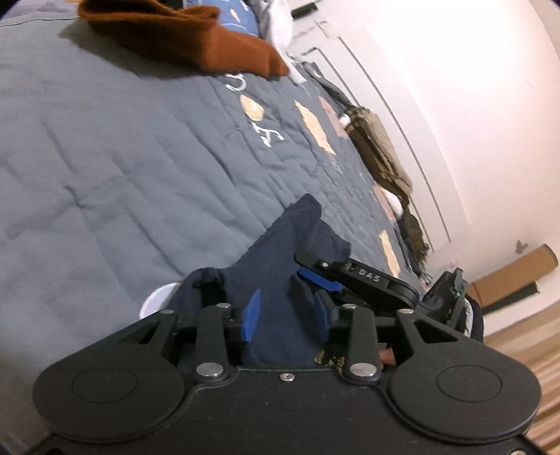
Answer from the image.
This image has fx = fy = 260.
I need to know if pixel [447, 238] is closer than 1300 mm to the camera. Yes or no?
No
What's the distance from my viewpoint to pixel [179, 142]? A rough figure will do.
About 242 mm
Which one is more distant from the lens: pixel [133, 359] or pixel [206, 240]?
Pixel [206, 240]
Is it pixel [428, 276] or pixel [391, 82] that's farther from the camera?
Pixel [428, 276]
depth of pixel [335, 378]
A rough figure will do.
About 57 mm
